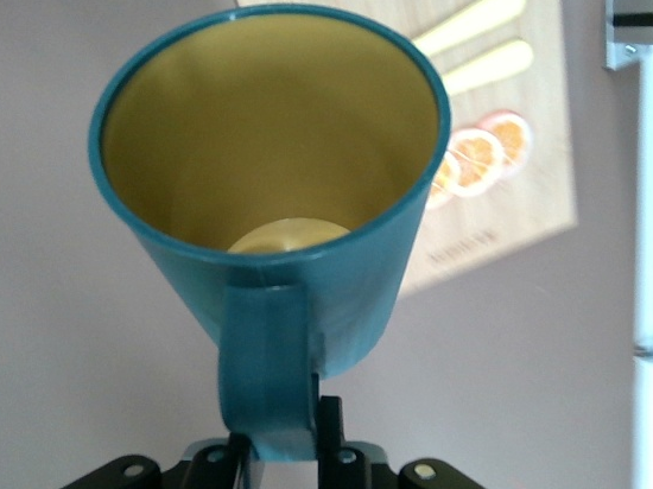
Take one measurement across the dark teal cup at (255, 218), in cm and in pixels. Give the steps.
True size ≈ 7.9 cm
Edges: (92, 164), (404, 268)
Size in the image = √((404 - 92)² + (268 - 164)²) = 329 px
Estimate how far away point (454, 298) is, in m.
0.491
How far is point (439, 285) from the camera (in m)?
0.478
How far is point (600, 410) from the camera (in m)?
0.637
